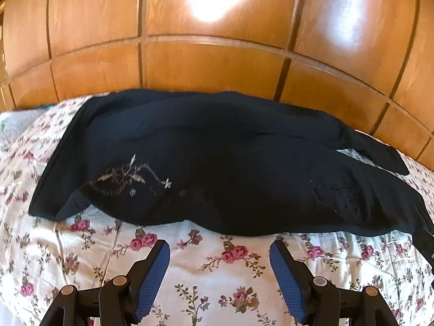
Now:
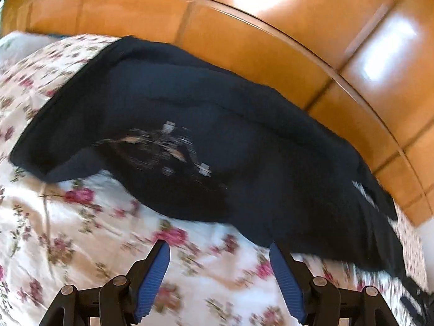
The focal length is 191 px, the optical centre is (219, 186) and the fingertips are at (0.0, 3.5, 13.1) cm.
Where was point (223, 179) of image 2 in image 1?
[183, 186]
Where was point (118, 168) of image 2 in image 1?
[98, 200]
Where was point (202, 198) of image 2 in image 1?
[165, 205]
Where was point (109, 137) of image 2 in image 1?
[90, 179]
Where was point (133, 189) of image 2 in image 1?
[112, 212]
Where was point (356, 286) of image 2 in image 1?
[358, 254]
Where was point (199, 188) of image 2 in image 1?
[162, 199]
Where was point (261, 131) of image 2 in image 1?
[219, 136]
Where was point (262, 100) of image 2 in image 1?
[217, 108]
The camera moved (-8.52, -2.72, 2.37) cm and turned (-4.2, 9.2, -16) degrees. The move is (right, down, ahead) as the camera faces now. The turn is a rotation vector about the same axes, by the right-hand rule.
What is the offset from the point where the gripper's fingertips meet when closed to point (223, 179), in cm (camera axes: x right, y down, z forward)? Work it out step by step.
In image 1: (183, 186)
Lens distortion: small
Without the rotation = (183, 186) rotated by (4.2, -9.2, 16) degrees = (154, 157)
Disparity in x = 154 - 223 = -69 px
Pixels from centre = 154 - 219 = -65 px
Depth = (focal length * move right - pixels from centre * move ahead) / disparity = (191 * (-8.52) - (-65) * 2.37) / (-69) = (-1627.32 - (-154.05)) / (-69) = -1473.27 / (-69) = 21.4 cm
Right of the camera = (x - centre x) * depth / focal length = (223 - 219) * 21.4 / 191 = 0.4 cm
Down from the camera = (y - centre y) * depth / focal length = (179 - 186) * 21.4 / 191 = -0.8 cm
From the fingertips = (right, down, depth) - fingertips = (0.4, -0.8, 21.4) - (0.0, 3.5, 13.1) = (0.4, -4.3, 8.3) cm
Between the fingers? no
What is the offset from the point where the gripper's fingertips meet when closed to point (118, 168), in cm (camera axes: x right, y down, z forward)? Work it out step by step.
In image 1: (98, 200)
Lens distortion: too large to triangulate
Estimated depth ≈ 14.4 cm
Right of the camera ≈ -8.5 cm
Down from the camera ≈ -1.5 cm
From the fingertips = (right, down, depth) - fingertips = (-8.5, -1.5, 14.4) - (0.0, 3.5, 13.1) = (-8.5, -5.0, 1.3) cm
Between the fingers? no
